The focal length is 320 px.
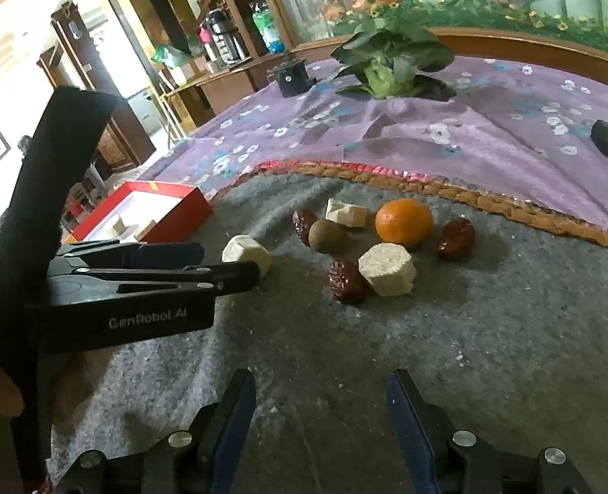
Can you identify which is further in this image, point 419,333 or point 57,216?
point 419,333

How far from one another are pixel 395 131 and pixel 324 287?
20.5 cm

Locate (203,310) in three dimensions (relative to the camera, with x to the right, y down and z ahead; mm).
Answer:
(-44, 26, 131)

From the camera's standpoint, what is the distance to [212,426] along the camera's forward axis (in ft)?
0.249

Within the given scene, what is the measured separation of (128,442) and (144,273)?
0.115 metres

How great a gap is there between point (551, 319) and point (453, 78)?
43.4cm

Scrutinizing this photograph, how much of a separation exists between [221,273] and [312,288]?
5.6 centimetres

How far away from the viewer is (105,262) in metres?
0.174

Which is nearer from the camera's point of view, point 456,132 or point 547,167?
point 547,167

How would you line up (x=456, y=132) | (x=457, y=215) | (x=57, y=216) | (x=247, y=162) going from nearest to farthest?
1. (x=57, y=216)
2. (x=457, y=215)
3. (x=456, y=132)
4. (x=247, y=162)

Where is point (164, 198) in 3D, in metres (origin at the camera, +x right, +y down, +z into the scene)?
(-0.175, -0.066, 0.373)

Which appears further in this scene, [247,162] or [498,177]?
[247,162]

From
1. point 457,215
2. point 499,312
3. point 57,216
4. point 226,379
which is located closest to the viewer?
point 57,216

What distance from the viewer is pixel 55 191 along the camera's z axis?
3.53 inches

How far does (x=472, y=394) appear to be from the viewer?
0.383 feet

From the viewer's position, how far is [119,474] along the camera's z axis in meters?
0.056

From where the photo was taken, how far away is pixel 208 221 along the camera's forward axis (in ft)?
0.957

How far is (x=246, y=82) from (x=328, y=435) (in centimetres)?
169.0

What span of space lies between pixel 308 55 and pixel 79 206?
313.1 centimetres

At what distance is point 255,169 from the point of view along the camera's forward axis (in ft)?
1.088

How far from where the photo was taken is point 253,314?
19.2 centimetres

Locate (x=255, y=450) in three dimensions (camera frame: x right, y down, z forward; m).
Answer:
(-0.025, 0.097, 0.129)

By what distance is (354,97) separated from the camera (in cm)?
43.4
